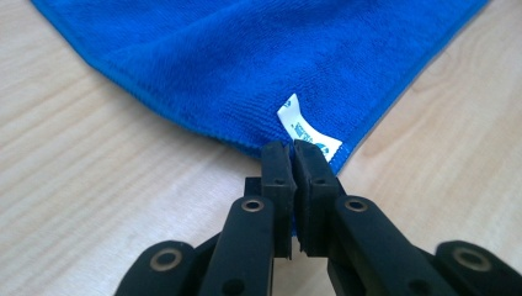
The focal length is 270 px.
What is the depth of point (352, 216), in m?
0.066
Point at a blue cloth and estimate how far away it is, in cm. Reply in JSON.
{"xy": [212, 58], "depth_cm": 12.3}
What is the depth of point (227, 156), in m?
0.120
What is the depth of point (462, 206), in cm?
12.9
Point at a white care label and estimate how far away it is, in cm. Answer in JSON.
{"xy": [299, 130], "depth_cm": 11.1}
